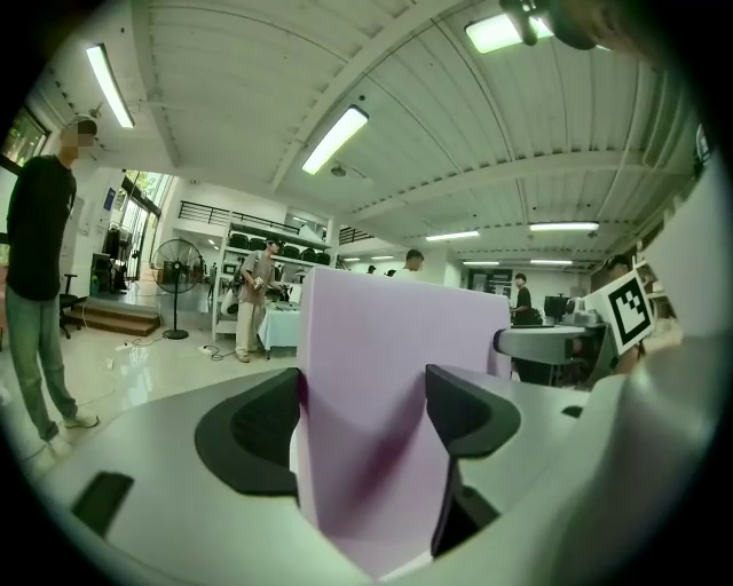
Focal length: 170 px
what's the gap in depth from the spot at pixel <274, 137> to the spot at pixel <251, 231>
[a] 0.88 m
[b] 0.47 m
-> a
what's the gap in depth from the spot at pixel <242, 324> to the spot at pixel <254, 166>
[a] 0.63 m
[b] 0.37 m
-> b
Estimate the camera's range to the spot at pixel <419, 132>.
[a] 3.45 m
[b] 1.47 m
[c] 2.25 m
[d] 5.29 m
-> b
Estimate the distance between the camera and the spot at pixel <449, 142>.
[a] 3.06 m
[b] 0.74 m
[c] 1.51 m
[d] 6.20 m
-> c
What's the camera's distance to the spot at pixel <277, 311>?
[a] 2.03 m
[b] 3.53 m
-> a
